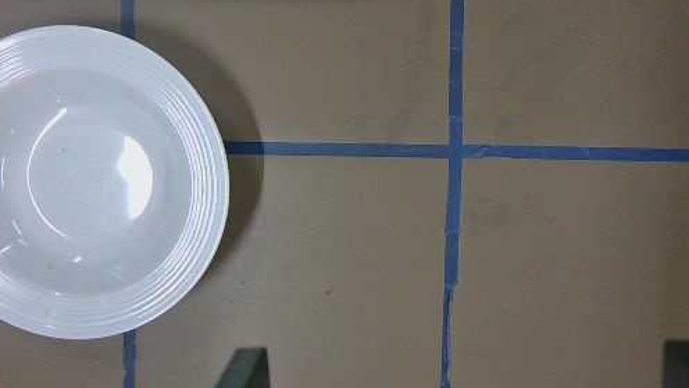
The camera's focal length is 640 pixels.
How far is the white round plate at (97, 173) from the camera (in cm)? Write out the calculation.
Real size: about 22.2 cm
Opposite edges: (97, 29), (97, 337)
Size in the image = 337 - 29 = 308 px
Depth = focal length * real size / size in the image = 640 * 22.2 / 308 = 46.1 cm
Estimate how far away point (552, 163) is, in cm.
48.7
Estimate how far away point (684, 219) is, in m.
0.49
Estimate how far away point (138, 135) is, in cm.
47.5
